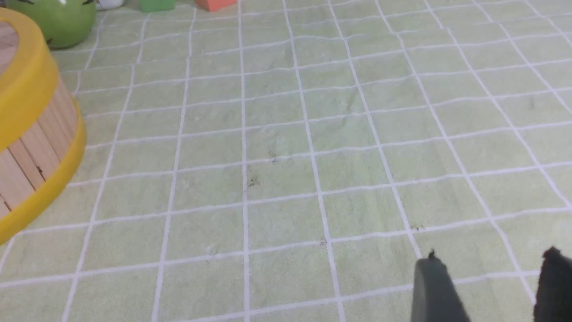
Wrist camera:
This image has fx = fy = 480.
Tell me the distance from the camera to point (559,81).
=> ~15 inches.
Tell me the distance from the camera to point (432,74).
=> ~16 inches.
Tell me the distance from the camera to point (15,291).
=> ~11 inches.
Tell me the distance from the camera to point (200,183).
=> ~13 inches.
